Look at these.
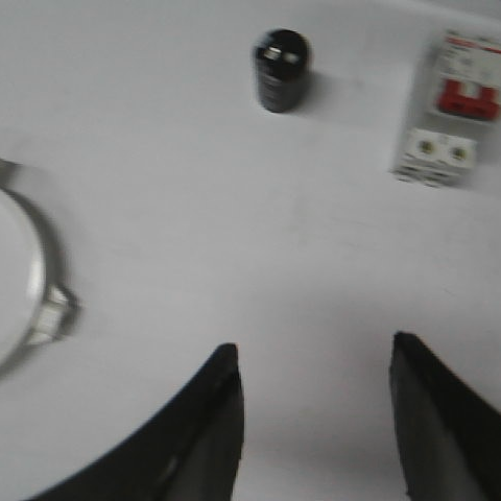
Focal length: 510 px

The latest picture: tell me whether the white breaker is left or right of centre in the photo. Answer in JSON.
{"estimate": "right"}
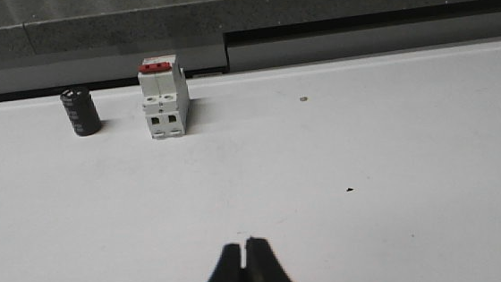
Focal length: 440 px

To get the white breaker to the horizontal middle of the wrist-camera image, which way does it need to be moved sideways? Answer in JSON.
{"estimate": "right"}
